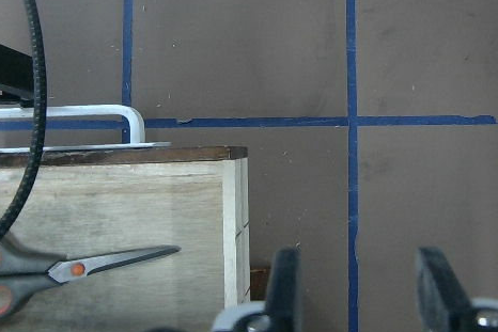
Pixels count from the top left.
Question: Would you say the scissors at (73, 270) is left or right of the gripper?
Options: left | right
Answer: left

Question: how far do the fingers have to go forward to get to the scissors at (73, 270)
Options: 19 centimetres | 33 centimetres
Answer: 19 centimetres

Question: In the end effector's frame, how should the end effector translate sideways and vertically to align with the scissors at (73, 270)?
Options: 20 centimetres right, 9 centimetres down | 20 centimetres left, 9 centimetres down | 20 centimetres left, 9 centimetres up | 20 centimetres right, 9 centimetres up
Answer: 20 centimetres left, 9 centimetres down

